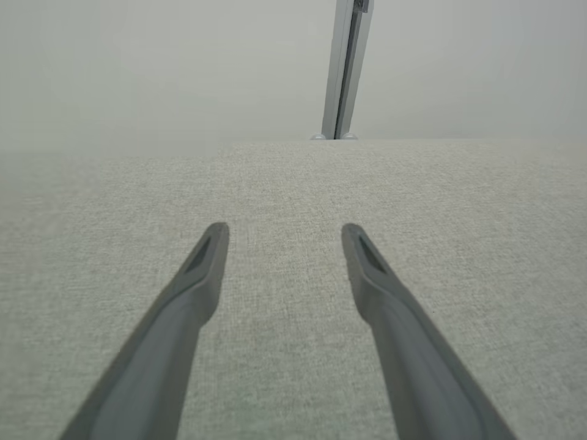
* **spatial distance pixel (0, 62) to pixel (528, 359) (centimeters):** 77.6
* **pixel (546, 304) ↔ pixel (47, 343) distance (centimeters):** 26.0
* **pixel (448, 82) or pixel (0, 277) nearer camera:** pixel (0, 277)
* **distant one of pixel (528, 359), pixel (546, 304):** pixel (546, 304)
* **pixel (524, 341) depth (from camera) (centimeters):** 14.8
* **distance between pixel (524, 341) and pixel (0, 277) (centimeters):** 28.5
